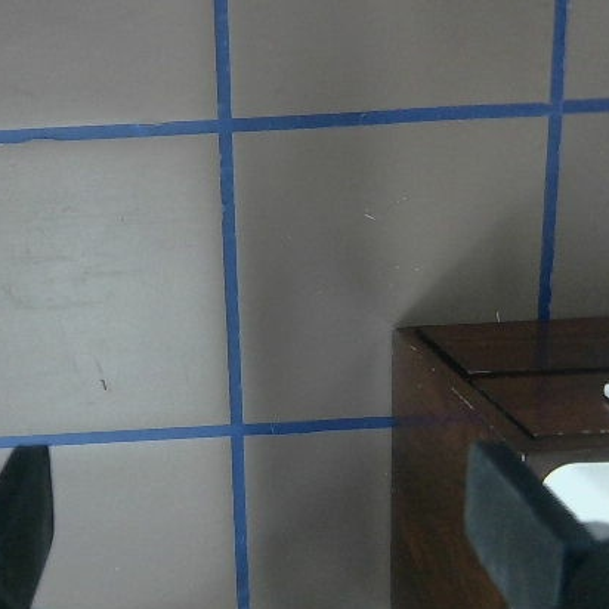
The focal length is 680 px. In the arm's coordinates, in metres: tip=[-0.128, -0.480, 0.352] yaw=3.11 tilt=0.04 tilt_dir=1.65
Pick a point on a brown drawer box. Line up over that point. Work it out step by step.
Brown drawer box: at (538, 395)
Spot straight below the gripper: (217, 271)
Gap right in the picture: about 0.186 m
Gap up in the picture: about -0.058 m
Picture right, in the arm's axes = (cos(yaw), sin(yaw)) = (cos(3.11), sin(3.11)) = (-1.000, 0.032)
Picture up, in the arm's axes = (-sin(yaw), cos(yaw)) = (-0.032, -1.000)
Move = gap right * picture right + gap up * picture up = 0.186 * (-1.000, 0.032) + (-0.058) * (-0.032, -1.000) = (-0.184, 0.064) m
Target = tip + move = (-0.128, -0.480) + (-0.184, 0.064) = (-0.312, -0.416) m
Distance to move = sqrt((-0.184)^2 + 0.064^2) = 0.195 m
Lined up already (within 0.02 m)? 0.195 >= 0.02, so no
